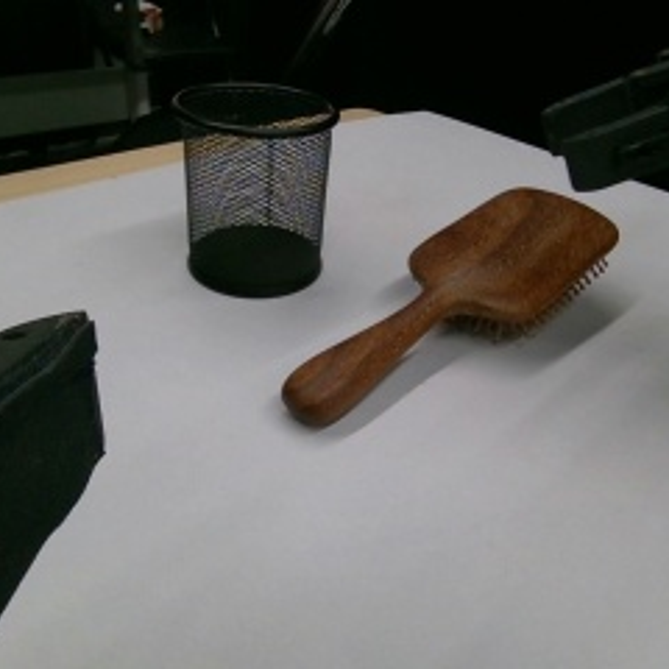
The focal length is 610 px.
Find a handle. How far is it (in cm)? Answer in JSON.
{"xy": [335, 377], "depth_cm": 27.1}
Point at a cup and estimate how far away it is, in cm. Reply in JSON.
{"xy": [263, 224], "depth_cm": 32.7}
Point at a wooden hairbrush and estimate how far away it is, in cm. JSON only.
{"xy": [514, 257], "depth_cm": 33.2}
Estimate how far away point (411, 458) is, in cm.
26.3
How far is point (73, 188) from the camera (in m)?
0.452
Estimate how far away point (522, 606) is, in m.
0.212
